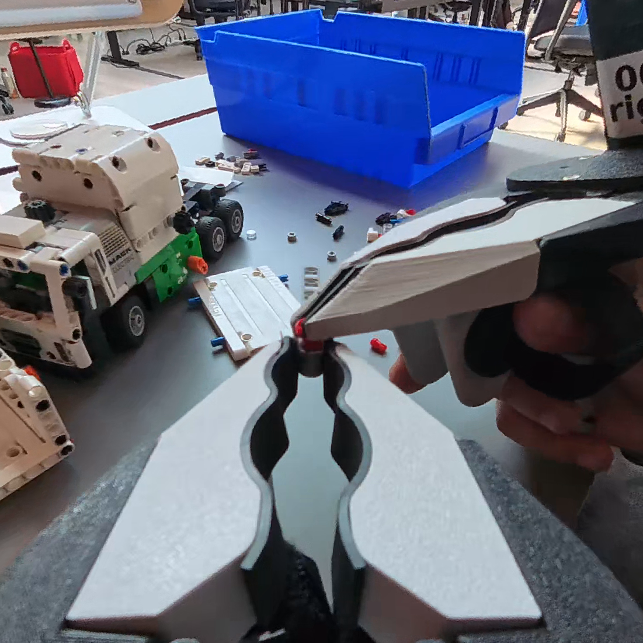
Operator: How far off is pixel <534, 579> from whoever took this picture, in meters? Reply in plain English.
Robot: The distance between the lens and pixel <534, 579> is 0.064 m.
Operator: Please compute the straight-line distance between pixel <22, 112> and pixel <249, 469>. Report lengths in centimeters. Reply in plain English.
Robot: The distance from pixel <22, 112> to pixel <249, 469> is 423.6 cm.
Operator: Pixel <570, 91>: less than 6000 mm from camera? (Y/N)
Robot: Y
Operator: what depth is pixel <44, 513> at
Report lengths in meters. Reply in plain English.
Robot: In this image, the depth of pixel <44, 513> is roughly 0.191 m.
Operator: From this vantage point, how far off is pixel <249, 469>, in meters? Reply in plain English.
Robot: The estimated depth of pixel <249, 469> from the camera is 0.085 m.
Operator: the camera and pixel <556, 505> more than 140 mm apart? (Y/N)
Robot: Y
